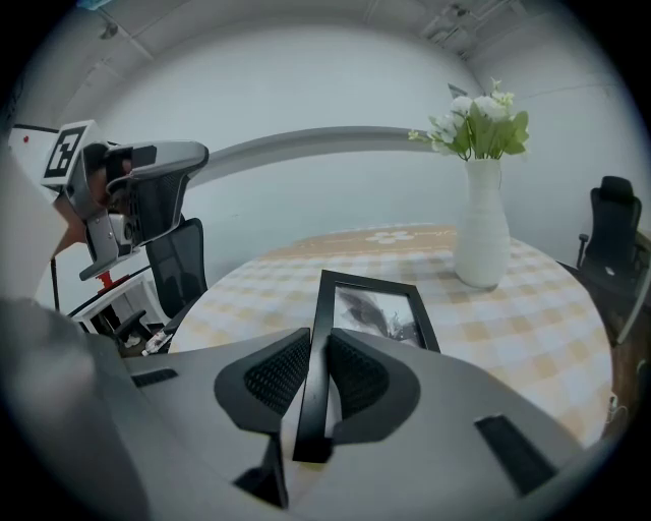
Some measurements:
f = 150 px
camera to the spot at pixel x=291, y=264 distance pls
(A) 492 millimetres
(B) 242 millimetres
A
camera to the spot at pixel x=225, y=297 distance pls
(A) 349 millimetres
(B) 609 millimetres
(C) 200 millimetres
A
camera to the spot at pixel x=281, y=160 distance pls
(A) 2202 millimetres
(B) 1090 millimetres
B
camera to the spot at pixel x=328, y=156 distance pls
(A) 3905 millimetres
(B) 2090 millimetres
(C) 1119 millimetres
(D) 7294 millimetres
C
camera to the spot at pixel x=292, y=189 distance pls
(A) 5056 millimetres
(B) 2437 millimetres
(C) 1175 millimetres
C
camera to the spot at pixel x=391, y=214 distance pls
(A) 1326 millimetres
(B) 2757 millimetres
A
